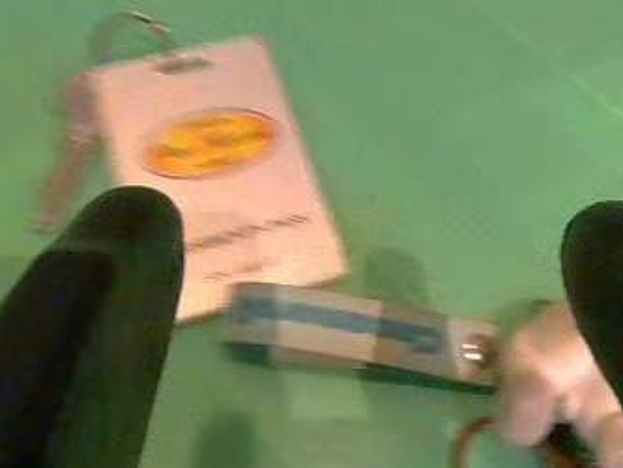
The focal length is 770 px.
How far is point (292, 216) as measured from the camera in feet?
0.64

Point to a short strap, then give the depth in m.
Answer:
[341, 330], 0.173 m

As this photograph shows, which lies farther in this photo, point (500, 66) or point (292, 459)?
point (500, 66)

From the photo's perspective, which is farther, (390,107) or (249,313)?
(390,107)

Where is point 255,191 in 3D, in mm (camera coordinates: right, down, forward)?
(-14, -11, 199)

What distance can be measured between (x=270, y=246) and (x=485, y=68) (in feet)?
0.28

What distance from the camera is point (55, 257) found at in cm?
7.9

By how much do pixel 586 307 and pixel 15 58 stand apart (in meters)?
0.18

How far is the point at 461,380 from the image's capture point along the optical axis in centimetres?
17.5

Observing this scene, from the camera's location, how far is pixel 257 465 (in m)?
0.17

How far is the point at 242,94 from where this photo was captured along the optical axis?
0.21 m

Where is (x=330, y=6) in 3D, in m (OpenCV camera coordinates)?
(0.006, -0.070, 0.230)

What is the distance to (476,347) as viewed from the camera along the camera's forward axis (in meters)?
0.17

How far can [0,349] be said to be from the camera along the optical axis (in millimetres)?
66

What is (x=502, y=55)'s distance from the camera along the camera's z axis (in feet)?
0.73

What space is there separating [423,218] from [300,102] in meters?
0.05

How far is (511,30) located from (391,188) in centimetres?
6.9

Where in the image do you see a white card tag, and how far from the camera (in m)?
(216, 154), 0.203 m

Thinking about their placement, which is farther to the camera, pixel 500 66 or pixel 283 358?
pixel 500 66
